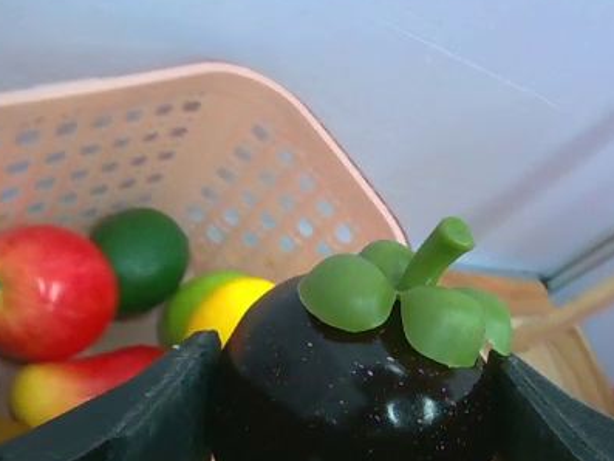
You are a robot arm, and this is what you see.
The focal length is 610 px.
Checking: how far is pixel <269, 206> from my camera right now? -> 44 cm
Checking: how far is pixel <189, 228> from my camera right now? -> 48 cm
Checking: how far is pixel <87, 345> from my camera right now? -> 37 cm
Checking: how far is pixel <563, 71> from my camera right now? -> 51 cm
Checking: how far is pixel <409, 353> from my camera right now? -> 11 cm
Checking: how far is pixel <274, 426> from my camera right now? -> 11 cm
